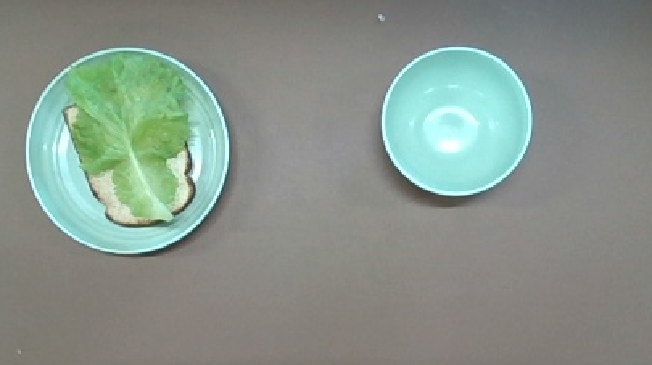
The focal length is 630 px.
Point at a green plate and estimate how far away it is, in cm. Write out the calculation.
Position in the image: (58, 182)
Edge pixels: (26, 151), (227, 151)
Size in pixels = 227 - 26 = 201 px
Real size ≈ 19.9 cm
Distance = focal length · real size / size in pixels = 630 · 19.9 / 201 = 62.4 cm
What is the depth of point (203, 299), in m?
0.626
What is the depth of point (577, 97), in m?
0.608
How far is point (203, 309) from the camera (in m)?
0.626
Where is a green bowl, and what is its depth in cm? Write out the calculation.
Position in the image: (456, 119)
Edge pixels: (382, 121), (532, 121)
Size in pixels = 532 - 382 = 150 px
Real size ≈ 13.6 cm
Distance = focal length · real size / size in pixels = 630 · 13.6 / 150 = 57.1 cm
